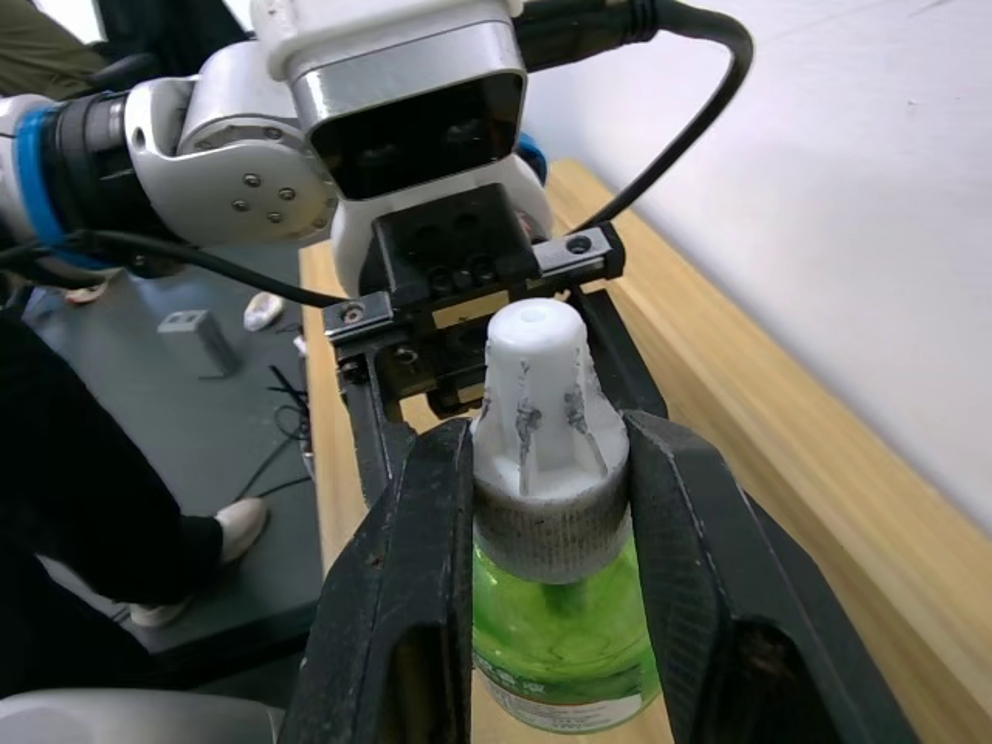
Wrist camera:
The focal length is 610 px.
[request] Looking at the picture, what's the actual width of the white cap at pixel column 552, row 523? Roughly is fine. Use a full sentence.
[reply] The white cap at pixel column 552, row 523 has a width of 2 cm.
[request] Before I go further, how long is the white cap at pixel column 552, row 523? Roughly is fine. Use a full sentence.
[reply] In real life, the white cap at pixel column 552, row 523 is about 5 cm long.
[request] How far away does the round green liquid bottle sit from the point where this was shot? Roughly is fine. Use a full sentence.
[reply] From the lens, the round green liquid bottle is about 11 cm away.
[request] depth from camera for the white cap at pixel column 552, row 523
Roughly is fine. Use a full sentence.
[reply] The white cap at pixel column 552, row 523 is at a depth of 9 cm.
